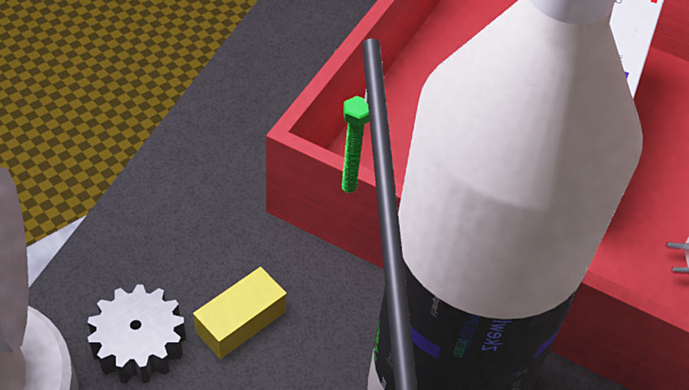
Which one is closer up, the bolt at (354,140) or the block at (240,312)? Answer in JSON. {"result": "bolt"}
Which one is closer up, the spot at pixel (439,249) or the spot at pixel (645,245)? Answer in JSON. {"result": "spot at pixel (439,249)"}
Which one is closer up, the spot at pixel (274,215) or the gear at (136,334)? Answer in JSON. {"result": "gear at (136,334)"}
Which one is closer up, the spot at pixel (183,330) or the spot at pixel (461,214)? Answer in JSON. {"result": "spot at pixel (461,214)"}
